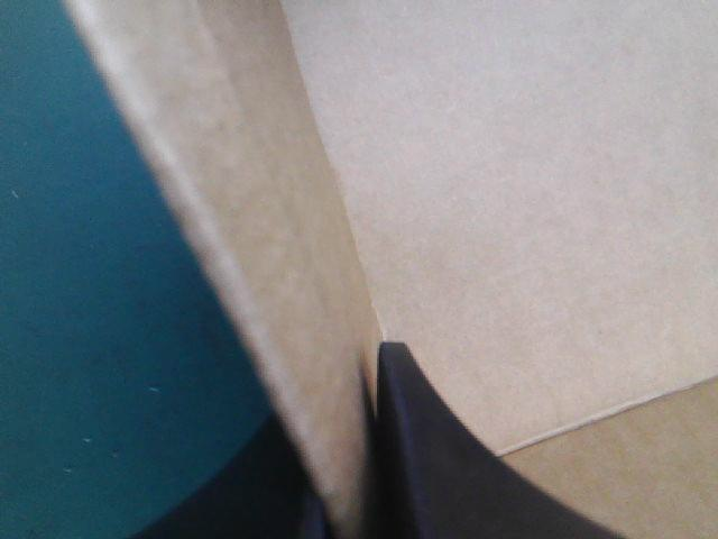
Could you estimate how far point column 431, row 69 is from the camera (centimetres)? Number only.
17.9
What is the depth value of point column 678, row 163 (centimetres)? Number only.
18.6
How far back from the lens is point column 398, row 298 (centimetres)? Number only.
19.2
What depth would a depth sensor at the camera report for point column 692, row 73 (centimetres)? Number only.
18.0
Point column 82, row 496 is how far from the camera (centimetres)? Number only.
19.8
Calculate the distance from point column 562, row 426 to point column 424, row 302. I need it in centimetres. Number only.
7.0
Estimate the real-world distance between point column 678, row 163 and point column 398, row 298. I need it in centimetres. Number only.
10.3
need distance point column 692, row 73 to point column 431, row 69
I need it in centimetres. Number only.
8.4
